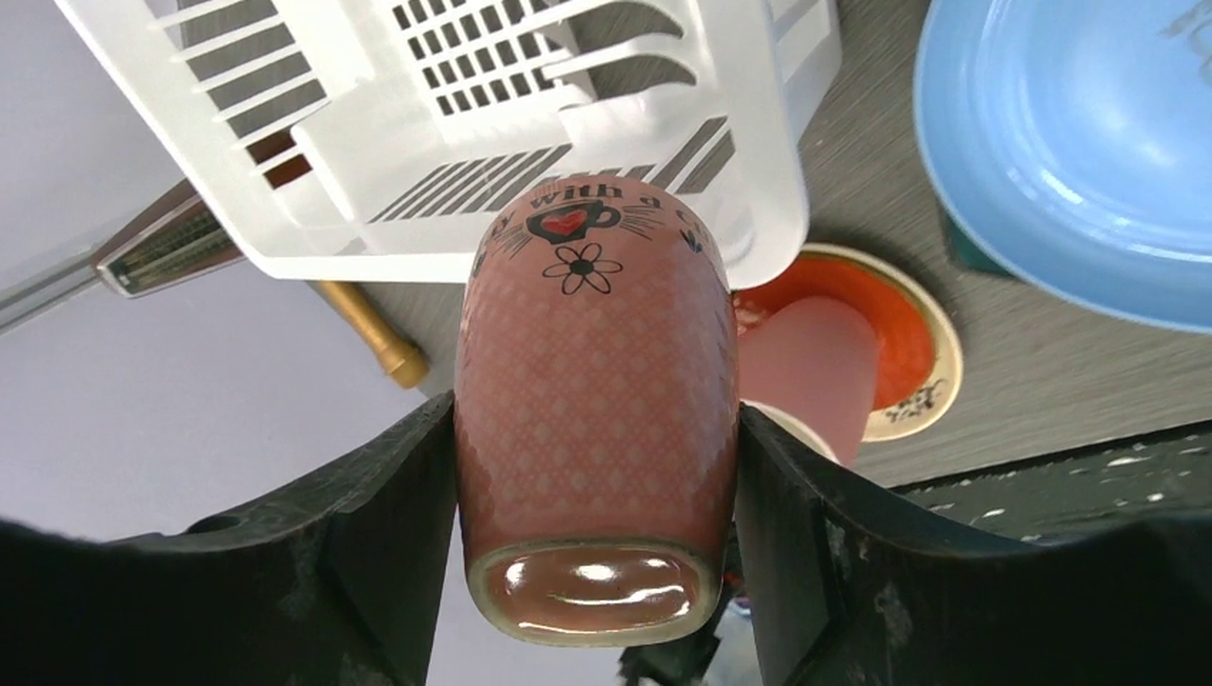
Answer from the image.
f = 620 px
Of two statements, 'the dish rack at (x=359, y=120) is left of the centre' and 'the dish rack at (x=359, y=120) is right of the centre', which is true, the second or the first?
the first

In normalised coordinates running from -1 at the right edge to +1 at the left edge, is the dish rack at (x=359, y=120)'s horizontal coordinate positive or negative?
positive

